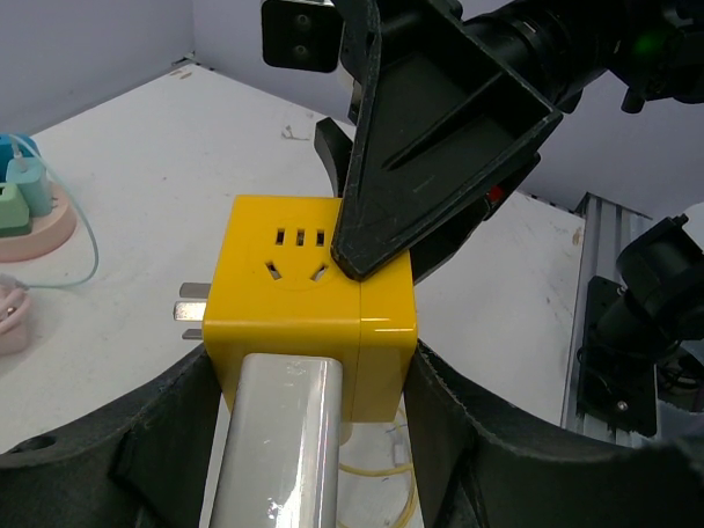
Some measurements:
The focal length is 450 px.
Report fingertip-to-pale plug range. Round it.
2 in.

